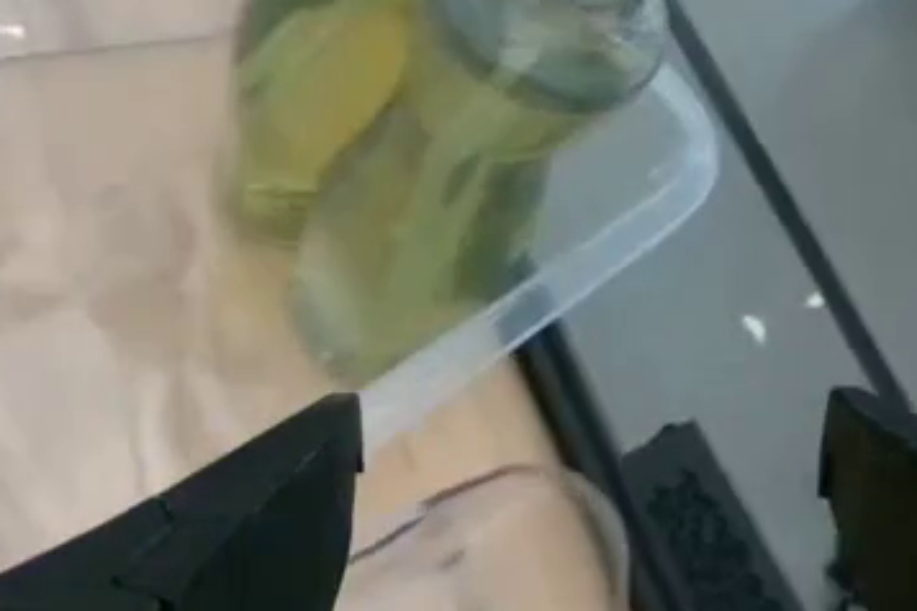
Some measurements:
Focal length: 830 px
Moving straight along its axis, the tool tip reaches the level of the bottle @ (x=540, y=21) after ten centimetres.
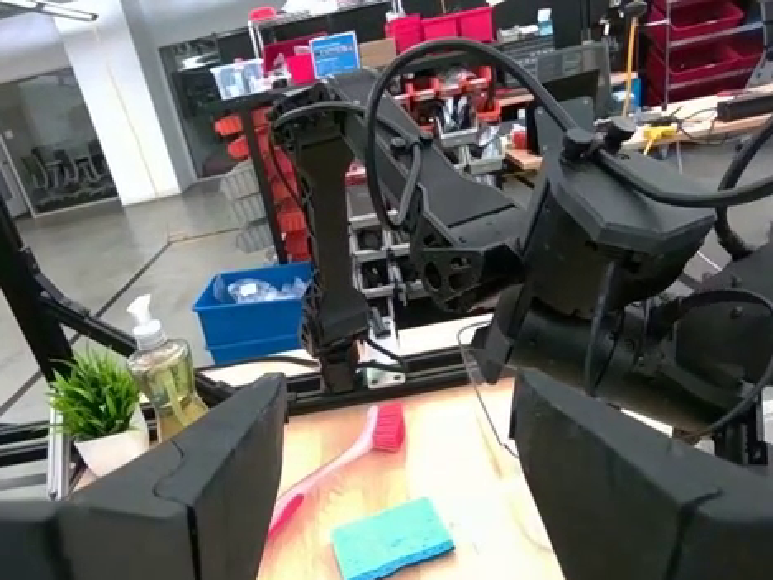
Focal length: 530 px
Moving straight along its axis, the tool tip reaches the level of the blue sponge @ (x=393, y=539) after twenty-eight centimetres.
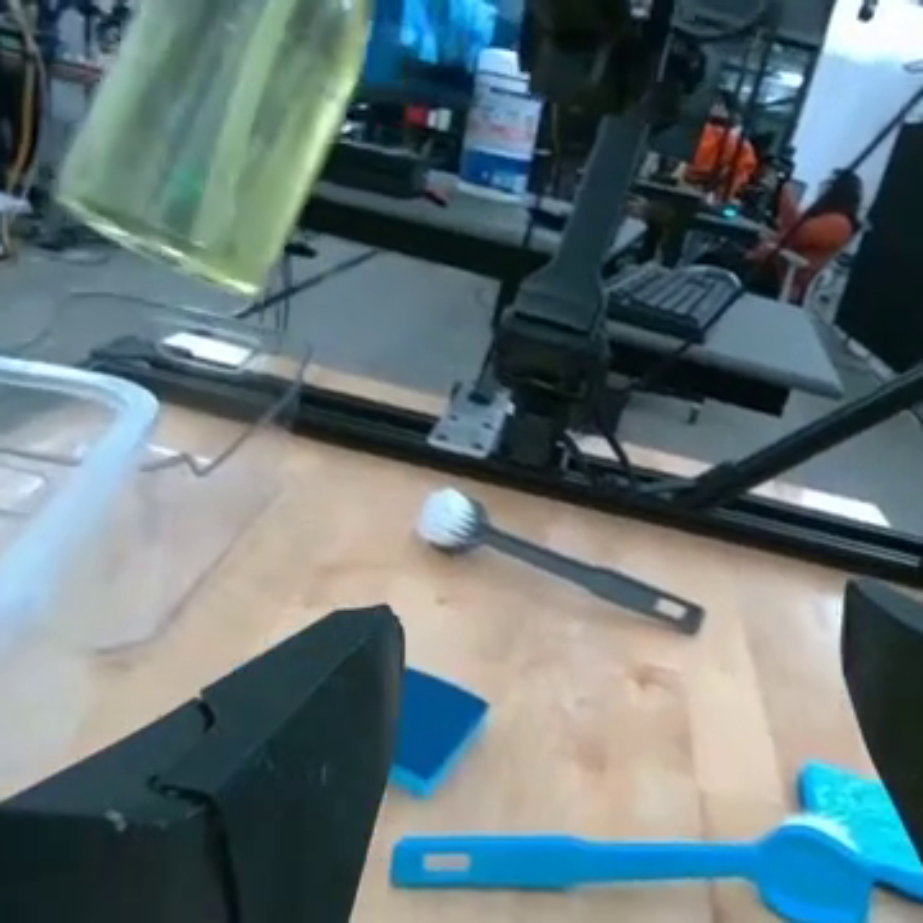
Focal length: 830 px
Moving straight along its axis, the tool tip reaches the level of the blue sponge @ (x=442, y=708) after twenty-four centimetres.
